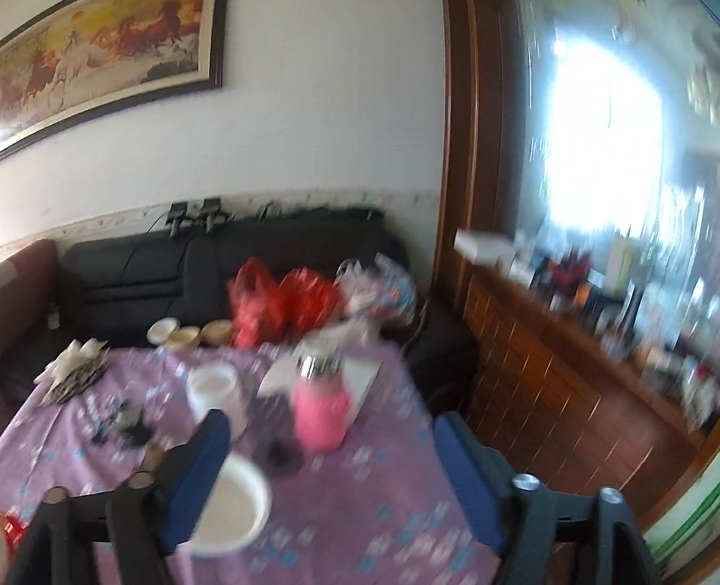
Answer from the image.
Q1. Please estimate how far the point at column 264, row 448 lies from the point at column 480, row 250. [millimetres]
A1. 1016 mm

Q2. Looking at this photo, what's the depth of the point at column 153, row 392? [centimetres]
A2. 54.7 cm

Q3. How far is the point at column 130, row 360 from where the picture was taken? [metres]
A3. 0.627 m

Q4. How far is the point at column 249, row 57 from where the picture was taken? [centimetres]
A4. 128.8 cm

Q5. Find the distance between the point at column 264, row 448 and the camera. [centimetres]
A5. 46.8 cm

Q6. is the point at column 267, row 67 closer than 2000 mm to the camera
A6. yes

